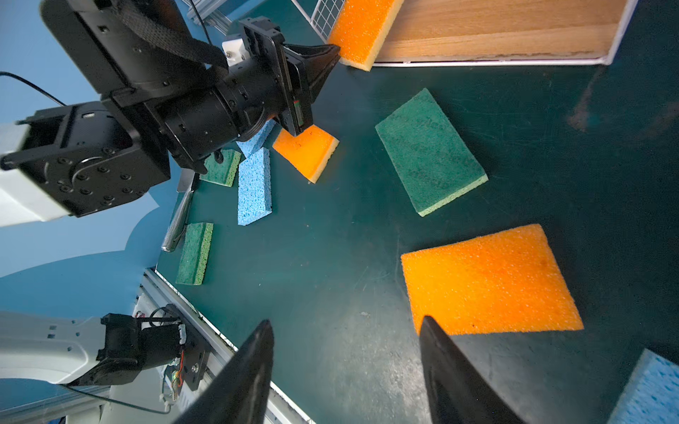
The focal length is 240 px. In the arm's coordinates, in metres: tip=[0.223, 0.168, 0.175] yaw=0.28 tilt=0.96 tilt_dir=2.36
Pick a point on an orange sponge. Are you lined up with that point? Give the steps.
Orange sponge: pixel (489, 284)
Spot straight below the gripper: (437, 310)
Gap right in the image ≈ 0.042 m
Gap up in the image ≈ 0.020 m
Image right, in the arm's axes = (cos(yaw), sin(yaw)) = (cos(0.28), sin(0.28)) = (0.961, 0.276)
Image up, in the arm's axes = (-sin(yaw), cos(yaw)) = (-0.276, 0.961)
Move = gap right × image right + gap up × image up = 0.042 × (0.961, 0.276) + 0.020 × (-0.276, 0.961) = (0.035, 0.031) m
New position = tip + move = (0.223, 0.168) + (0.035, 0.031) = (0.258, 0.199) m
Distance to move = √(0.035² + 0.031²) = 0.047 m
Lined up (within 0.02 m)? 0.047 ≥ 0.02, so no
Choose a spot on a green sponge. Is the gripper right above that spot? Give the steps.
Green sponge: pixel (439, 170)
Spot straight below the gripper: (437, 310)
Gap right in the image ≈ 0.017 m
Gap up in the image ≈ 0.121 m
Image right, in the arm's axes = (cos(yaw), sin(yaw)) = (cos(0.28), sin(0.28)) = (0.961, 0.276)
Image up, in the arm's axes = (-sin(yaw), cos(yaw)) = (-0.276, 0.961)
Move = gap right × image right + gap up × image up = 0.017 × (0.961, 0.276) + 0.121 × (-0.276, 0.961) = (-0.017, 0.121) m
New position = tip + move = (0.223, 0.168) + (-0.017, 0.121) = (0.206, 0.289) m
Distance to move = √((-0.017)² + 0.121²) = 0.122 m
Lined up (within 0.02 m)? 0.122 ≥ 0.02, so no
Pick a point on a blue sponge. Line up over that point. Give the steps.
Blue sponge: pixel (253, 170)
Spot straight below the gripper: (437, 310)
Gap right in the image ≈ -0.305 m
Gap up in the image ≈ 0.210 m
Image right, in the arm's axes = (cos(yaw), sin(yaw)) = (cos(0.28), sin(0.28)) = (0.961, 0.276)
Image up, in the arm's axes = (-sin(yaw), cos(yaw)) = (-0.276, 0.961)
Move = gap right × image right + gap up × image up = -0.305 × (0.961, 0.276) + 0.210 × (-0.276, 0.961) = (-0.351, 0.118) m
New position = tip + move = (0.223, 0.168) + (-0.351, 0.118) = (-0.128, 0.286) m
Distance to move = √((-0.351)² + 0.118²) = 0.370 m
Lined up to begin with (within 0.02 m)? 0.370 ≥ 0.02, so no
